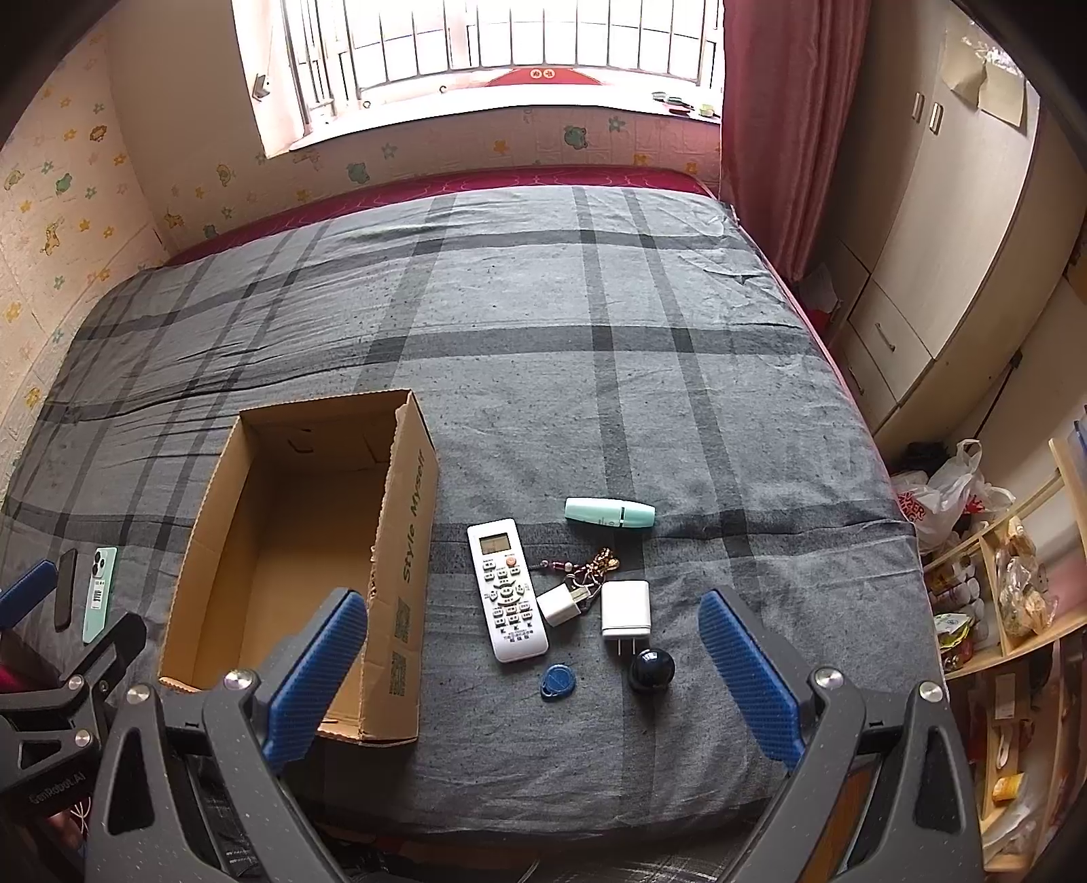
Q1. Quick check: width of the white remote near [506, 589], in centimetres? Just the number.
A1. 4.7

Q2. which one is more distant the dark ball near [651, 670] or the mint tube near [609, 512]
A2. mint tube

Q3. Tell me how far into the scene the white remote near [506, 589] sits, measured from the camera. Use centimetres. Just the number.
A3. 36.3

